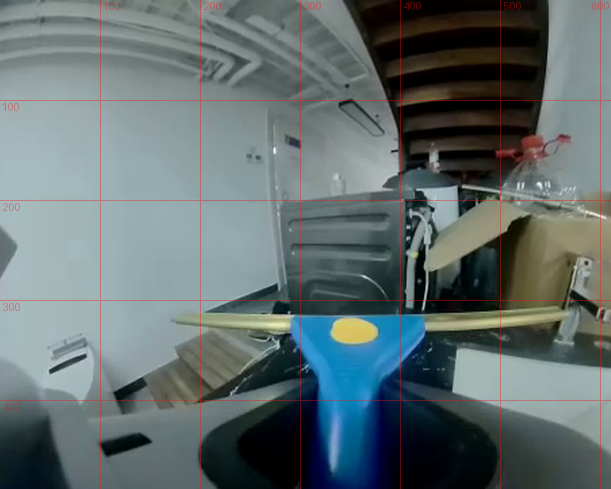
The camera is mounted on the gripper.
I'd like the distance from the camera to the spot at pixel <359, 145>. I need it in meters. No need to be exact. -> About 3.9 m.
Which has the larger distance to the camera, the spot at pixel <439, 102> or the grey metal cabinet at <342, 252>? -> The spot at pixel <439, 102>.
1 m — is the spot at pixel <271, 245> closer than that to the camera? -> No.
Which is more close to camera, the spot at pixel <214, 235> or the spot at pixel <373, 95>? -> The spot at pixel <214, 235>.
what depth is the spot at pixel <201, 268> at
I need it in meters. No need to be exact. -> About 1.8 m.
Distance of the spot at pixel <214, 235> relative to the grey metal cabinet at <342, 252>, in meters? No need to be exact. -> About 1.6 m.
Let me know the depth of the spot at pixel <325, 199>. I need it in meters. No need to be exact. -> About 0.7 m.
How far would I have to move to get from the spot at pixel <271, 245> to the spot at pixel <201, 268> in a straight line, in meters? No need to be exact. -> About 0.9 m.
